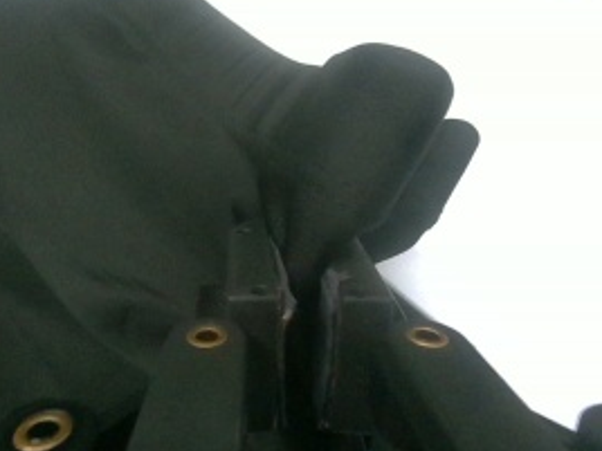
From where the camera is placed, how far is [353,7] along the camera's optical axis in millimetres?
286

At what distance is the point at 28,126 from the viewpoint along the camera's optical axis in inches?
4.99

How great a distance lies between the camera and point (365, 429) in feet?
0.257

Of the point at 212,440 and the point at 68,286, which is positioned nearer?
the point at 212,440

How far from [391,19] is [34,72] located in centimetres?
21.0

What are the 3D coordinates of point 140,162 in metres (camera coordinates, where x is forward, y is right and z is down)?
(0.120, -0.041, -0.016)

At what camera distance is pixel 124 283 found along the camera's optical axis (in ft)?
0.352

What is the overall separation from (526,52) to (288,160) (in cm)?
22.1

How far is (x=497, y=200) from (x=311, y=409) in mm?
154

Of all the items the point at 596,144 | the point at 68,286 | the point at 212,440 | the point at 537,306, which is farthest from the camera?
the point at 596,144

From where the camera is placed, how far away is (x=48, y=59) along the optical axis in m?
0.131

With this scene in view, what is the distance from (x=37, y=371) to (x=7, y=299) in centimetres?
3.0

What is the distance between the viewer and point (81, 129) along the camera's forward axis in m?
0.127

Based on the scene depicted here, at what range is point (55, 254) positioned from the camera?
11.6 cm

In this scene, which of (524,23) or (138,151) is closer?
(138,151)

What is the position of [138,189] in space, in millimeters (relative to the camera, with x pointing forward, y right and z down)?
(117, -40, -9)

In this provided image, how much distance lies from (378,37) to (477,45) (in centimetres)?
5.2

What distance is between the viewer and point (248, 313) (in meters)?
0.073

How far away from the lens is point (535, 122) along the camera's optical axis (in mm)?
241

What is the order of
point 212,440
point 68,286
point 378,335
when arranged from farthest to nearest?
point 68,286 > point 378,335 > point 212,440

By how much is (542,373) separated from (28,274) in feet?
0.574

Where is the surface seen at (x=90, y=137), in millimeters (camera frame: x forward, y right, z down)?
(126, -57, -24)

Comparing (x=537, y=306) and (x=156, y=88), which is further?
(x=537, y=306)
